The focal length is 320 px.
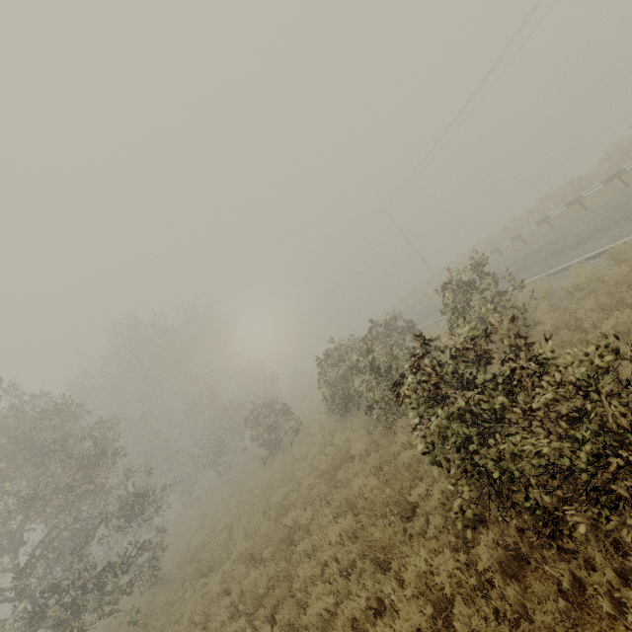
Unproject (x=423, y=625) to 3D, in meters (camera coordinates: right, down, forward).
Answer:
(1.35, 3.89, 3.97)

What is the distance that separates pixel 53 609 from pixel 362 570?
10226mm

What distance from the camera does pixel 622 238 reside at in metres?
10.2

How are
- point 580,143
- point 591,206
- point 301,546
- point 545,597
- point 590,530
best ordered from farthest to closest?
point 580,143
point 591,206
point 301,546
point 545,597
point 590,530

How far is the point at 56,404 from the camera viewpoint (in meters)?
12.2

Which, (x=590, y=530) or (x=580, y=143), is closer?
(x=590, y=530)

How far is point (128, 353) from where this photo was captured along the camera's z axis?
27.5 meters

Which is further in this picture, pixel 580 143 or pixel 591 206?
pixel 580 143

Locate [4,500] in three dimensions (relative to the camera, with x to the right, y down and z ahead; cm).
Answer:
(-1126, 666, 1142)

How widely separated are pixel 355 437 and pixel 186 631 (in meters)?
7.26

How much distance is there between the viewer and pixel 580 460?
12.0 feet

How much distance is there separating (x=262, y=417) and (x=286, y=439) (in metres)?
2.34

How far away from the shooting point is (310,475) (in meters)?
12.6

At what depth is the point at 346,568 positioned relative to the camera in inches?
255

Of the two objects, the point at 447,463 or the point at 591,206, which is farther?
the point at 591,206

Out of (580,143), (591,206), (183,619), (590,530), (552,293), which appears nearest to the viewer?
(590,530)

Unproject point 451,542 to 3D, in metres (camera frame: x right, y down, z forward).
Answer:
(2.13, 3.56, 4.96)

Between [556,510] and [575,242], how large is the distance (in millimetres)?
13649

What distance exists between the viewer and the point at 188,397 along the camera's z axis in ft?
109

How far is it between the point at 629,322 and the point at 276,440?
18.7m

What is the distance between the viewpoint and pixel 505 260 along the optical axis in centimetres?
2080

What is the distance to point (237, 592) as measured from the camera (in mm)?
8516
